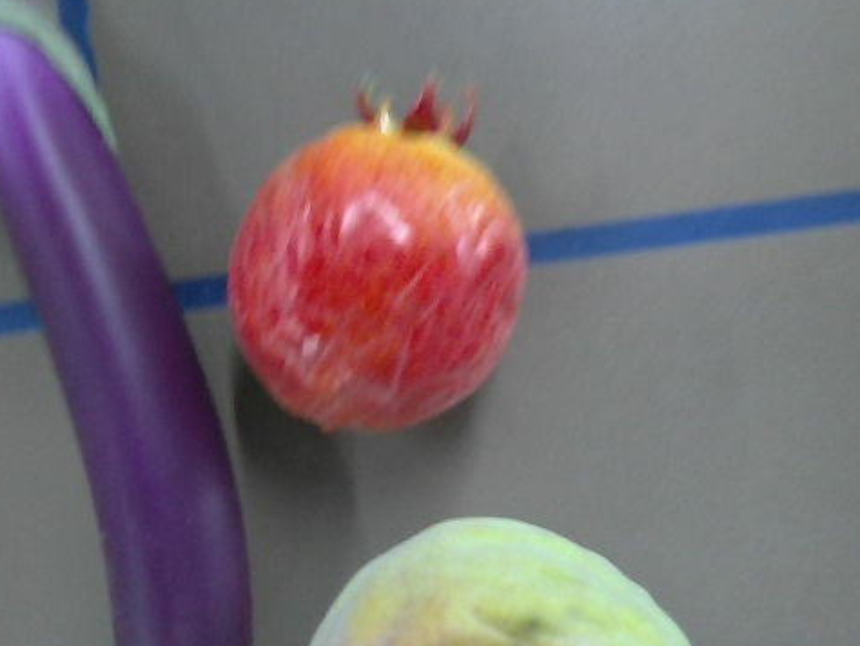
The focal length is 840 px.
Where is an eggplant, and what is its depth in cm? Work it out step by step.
Pixel: (29, 111)
Endpoints: (47, 344), (178, 305)
Span in pixels = √((178 - 47)² + (344 - 305)²) = 137 px
Actual span ≈ 3.9 cm
Distance from the camera = focal length · actual span / span in pixels = 840 · 3.9 / 137 = 23.9 cm
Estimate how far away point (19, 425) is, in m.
0.258
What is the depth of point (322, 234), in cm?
18.1
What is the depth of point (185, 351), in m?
0.226
